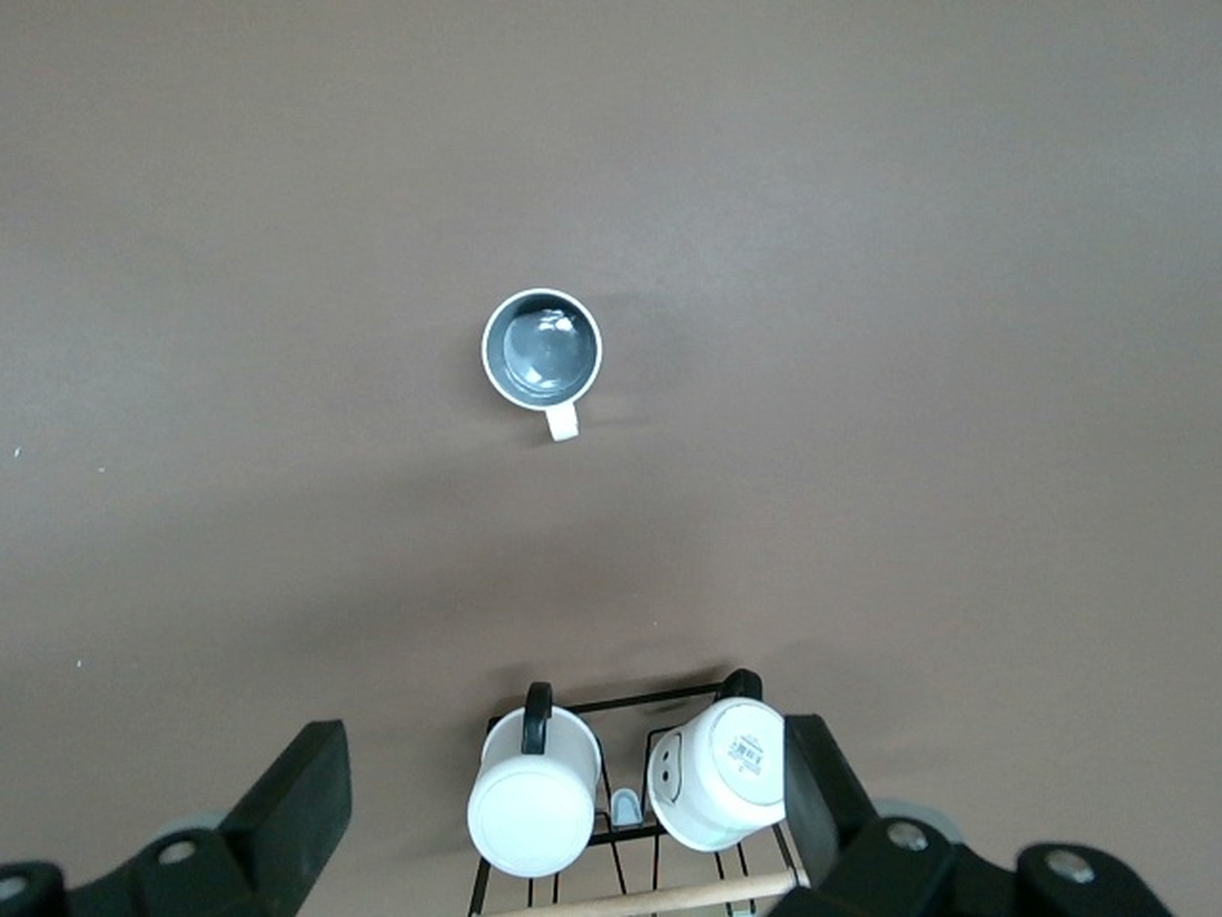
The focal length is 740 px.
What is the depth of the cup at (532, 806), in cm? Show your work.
Actual span ≈ 11.3 cm
Endpoints: (515, 873), (559, 709)
Apparent span = √((559 - 515)² + (873 - 709)²) = 170 px
Depth = focal length · actual span / apparent span = 740 · 11.3 / 170 = 49.2 cm
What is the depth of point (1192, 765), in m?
0.67
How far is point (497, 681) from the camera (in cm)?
63.9
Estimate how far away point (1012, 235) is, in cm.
59.4
